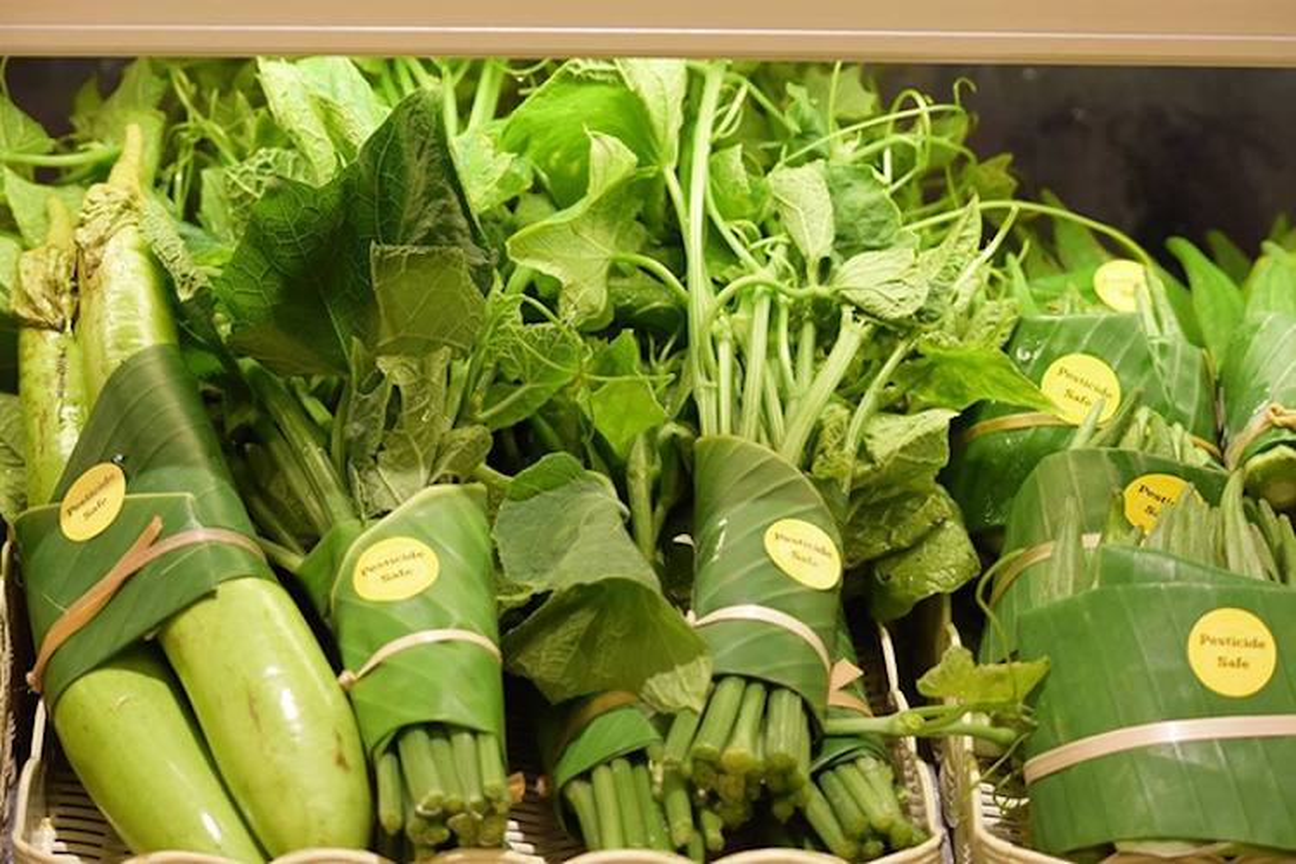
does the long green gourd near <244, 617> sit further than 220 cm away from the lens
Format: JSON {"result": false}
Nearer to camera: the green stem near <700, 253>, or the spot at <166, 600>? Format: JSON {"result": "spot at <166, 600>"}
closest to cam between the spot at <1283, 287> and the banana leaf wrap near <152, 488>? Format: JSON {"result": "banana leaf wrap near <152, 488>"}
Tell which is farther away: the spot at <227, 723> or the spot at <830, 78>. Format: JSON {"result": "spot at <830, 78>"}
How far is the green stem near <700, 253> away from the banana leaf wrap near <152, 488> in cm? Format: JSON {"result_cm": 29.3}
